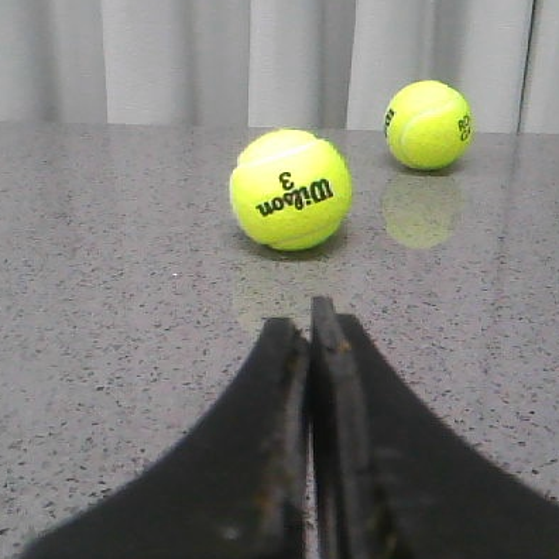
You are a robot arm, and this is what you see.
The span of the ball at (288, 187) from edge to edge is 7 centimetres.
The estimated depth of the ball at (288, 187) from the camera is 36 centimetres.
